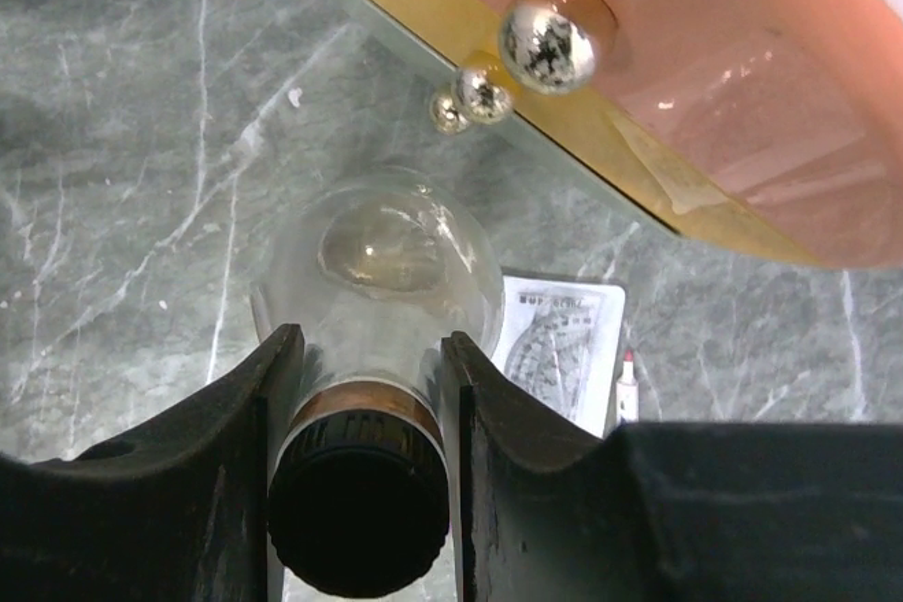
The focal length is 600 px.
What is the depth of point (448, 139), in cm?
32.8
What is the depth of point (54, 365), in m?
0.351
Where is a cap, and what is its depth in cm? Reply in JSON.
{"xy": [358, 492], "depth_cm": 9.2}
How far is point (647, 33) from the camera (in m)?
0.111
